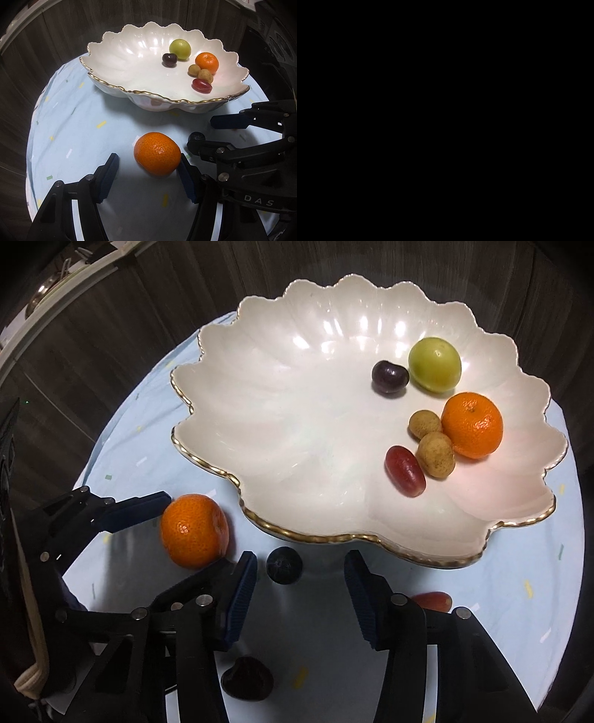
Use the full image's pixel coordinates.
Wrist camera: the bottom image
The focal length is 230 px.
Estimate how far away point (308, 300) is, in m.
0.177
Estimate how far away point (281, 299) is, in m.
0.170
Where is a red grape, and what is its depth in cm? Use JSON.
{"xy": [432, 600], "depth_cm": 9.9}
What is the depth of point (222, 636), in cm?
6.2
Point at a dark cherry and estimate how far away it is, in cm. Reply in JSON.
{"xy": [247, 679], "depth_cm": 8.9}
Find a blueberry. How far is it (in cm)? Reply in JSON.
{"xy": [284, 566], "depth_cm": 12.2}
